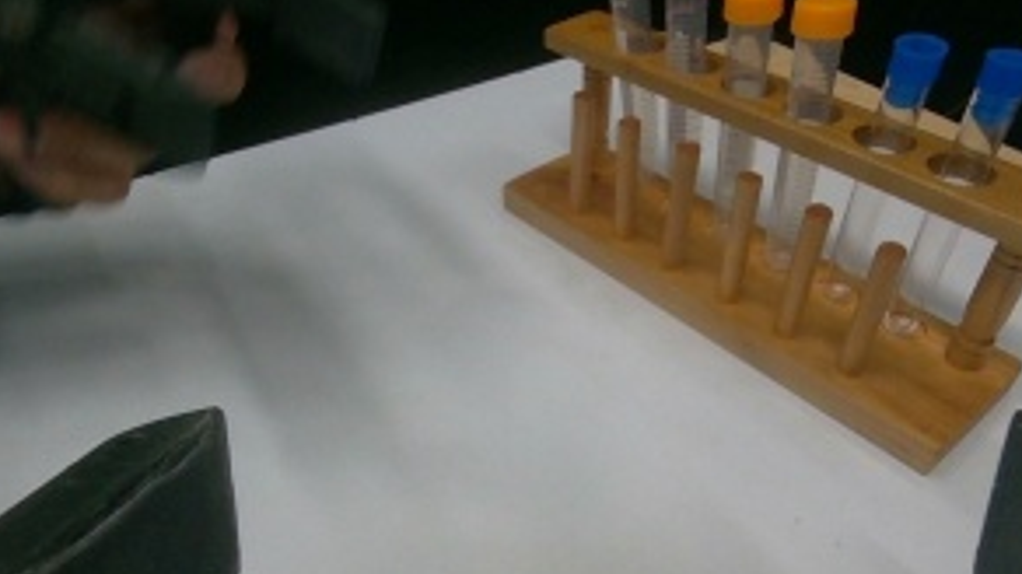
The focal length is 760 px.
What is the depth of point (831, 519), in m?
0.27
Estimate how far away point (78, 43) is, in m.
0.18
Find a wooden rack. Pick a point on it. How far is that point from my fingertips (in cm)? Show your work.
Where the fingertips would meet: pixel (587, 453), depth: about 11.2 cm
Wooden rack: pixel (908, 386), depth: about 28.8 cm
Forward = object depth - fingertip depth = 28.8 - 11.2 = 17.6 cm
Right of the fingertips: about 13.7 cm
Down from the fingertips: about -1.2 cm
Distance = sqrt(forward^2 + right^2 + down^2) = sqrt(17.6^2 + 13.7^2 + (-1.2)^2) = 22.3 cm
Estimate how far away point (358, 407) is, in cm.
30.5
